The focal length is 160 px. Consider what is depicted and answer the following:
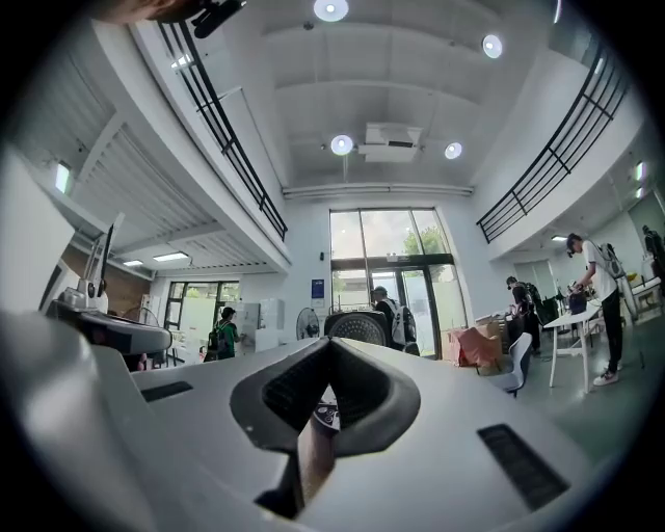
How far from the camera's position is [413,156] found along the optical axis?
11.562ft

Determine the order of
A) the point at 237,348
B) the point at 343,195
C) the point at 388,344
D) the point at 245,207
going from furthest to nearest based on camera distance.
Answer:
the point at 343,195, the point at 237,348, the point at 245,207, the point at 388,344

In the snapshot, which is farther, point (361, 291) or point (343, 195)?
point (343, 195)

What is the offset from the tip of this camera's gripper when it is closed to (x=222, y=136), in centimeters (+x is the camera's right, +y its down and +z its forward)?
(-162.7, -194.0, 157.3)

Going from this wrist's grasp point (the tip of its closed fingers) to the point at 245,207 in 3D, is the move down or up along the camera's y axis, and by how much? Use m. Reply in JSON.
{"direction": "up", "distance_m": 0.822}

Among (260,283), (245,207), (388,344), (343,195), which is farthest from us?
(343,195)

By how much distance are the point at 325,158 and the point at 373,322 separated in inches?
197.55

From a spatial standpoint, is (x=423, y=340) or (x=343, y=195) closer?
(x=423, y=340)

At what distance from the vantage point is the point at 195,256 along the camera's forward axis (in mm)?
3222

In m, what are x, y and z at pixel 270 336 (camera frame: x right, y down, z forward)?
(-1.228, 1.469, 2.854)

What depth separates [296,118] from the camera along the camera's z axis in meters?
3.115

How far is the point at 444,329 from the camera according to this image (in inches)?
128.77

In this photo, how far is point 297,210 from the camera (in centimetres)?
457.2

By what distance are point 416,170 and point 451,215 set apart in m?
1.887

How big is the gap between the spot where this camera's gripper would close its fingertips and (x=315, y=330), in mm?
2837

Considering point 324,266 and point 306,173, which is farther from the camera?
point 306,173

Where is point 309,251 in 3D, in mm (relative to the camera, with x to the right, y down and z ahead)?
(-601, -278, 4040)

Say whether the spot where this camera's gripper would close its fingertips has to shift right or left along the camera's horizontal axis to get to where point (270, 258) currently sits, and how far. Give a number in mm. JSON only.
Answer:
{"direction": "left", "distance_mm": 1197}

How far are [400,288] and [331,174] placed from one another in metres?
4.143

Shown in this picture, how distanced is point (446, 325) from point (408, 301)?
1198 mm

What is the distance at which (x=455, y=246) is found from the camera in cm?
375.8

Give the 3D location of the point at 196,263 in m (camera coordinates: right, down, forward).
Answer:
(-3.851, 0.022, 3.662)

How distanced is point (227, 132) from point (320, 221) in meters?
3.091

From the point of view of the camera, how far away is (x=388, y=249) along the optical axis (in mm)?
4177

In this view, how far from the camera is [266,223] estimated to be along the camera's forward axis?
2558mm

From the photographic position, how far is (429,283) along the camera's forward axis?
12.346ft

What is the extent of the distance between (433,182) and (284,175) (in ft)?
16.290
